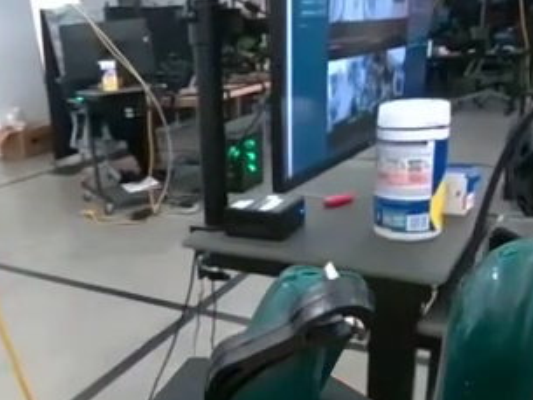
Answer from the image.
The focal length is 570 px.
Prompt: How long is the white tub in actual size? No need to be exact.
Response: 0.23 metres

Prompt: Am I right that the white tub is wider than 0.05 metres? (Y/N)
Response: Y

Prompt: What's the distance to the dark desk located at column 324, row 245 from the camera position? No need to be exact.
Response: 0.97 metres

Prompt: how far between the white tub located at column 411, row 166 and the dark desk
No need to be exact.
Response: 0.19 metres

